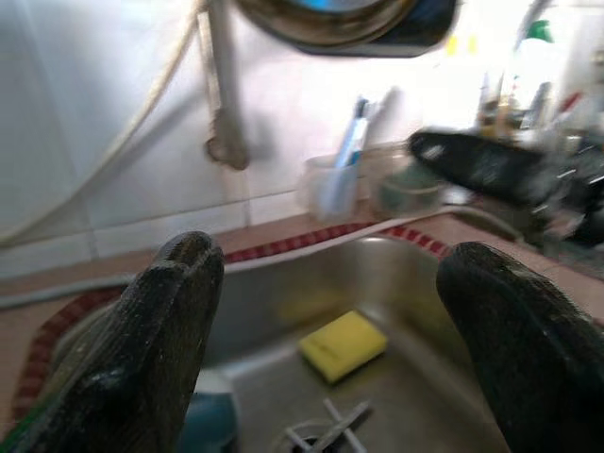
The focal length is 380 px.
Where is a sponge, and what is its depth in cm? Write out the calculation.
Location: (343, 343)
Edges: (311, 366), (374, 325)
Size in pixels = sqrt((374 - 311)^2 + (366 - 325)^2) = 75 px
Actual size ≈ 9.9 cm
Distance = focal length * actual size / size in pixels = 380 * 9.9 / 75 = 50.2 cm
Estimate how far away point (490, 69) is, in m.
0.63
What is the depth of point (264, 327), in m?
0.47
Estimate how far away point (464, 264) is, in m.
0.09
